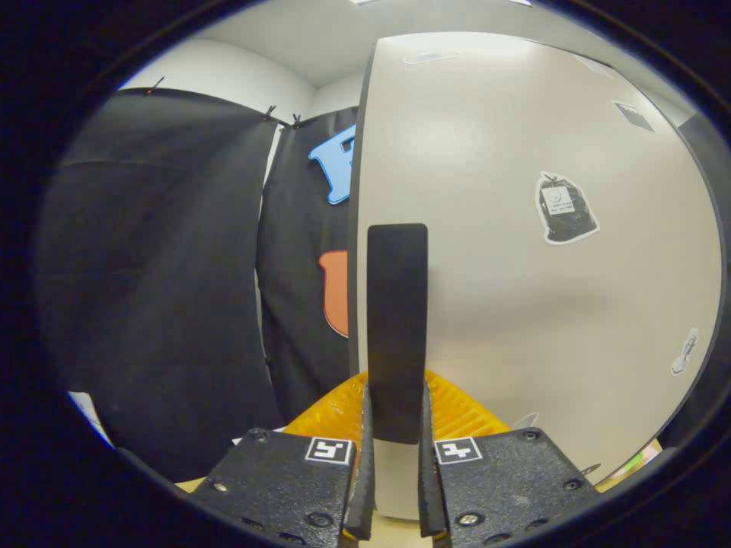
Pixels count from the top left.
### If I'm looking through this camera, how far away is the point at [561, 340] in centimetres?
I'd say 10.1 cm.

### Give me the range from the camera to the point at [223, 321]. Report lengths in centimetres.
It's roughly 70.5 cm from the lens.

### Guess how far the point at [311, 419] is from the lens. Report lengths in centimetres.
Maybe 8.1 cm.

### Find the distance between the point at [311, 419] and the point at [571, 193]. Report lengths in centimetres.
Roughly 19.1 cm.

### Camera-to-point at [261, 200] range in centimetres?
88.2 cm from the camera.

